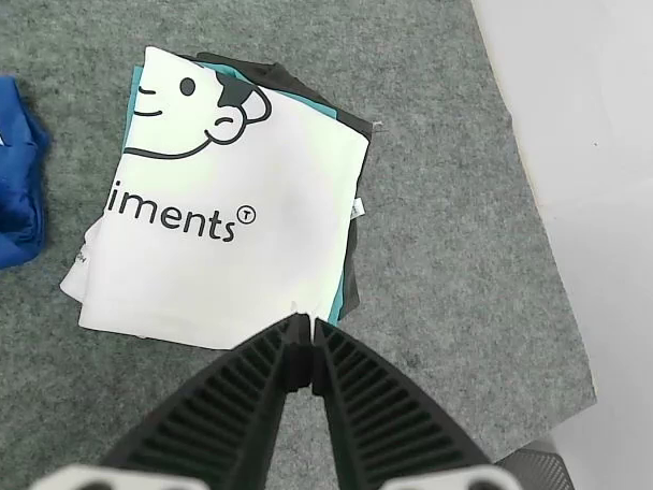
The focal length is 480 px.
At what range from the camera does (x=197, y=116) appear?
299 millimetres

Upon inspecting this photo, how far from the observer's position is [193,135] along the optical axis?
0.981 ft

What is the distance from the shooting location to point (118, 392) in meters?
0.29

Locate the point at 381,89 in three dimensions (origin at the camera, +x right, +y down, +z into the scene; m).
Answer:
(0.049, -0.137, 0.429)

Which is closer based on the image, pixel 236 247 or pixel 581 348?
pixel 236 247

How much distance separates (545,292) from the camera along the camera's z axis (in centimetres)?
46.3

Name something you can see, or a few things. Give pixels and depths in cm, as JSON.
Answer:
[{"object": "white printed shirt", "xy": [227, 239], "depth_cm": 29.9}]

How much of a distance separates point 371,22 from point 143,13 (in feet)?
0.64

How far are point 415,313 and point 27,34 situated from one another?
13.18 inches

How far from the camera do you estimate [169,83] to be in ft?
0.96

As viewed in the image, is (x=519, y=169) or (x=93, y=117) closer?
(x=93, y=117)

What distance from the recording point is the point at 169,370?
0.31 meters

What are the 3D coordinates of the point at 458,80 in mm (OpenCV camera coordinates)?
(129, -161, 472)

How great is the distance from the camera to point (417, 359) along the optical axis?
1.273ft

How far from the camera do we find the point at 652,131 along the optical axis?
0.38m

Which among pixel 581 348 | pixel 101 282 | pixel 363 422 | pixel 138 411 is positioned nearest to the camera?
pixel 363 422

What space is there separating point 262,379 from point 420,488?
0.146ft

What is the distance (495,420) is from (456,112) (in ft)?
0.93
